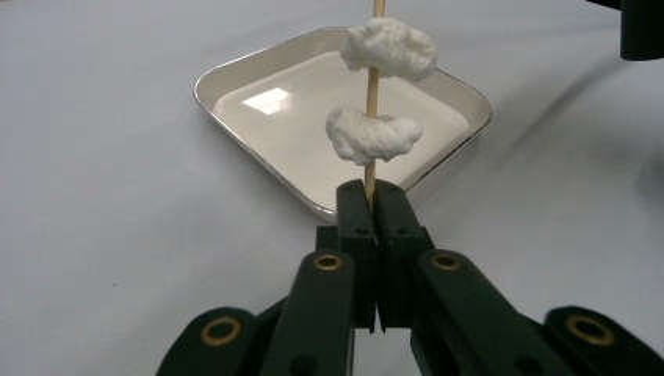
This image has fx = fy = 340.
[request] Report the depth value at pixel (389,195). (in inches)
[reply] around 3.8 in
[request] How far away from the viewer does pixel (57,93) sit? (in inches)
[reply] around 8.8 in
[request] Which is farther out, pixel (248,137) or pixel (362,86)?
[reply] pixel (362,86)
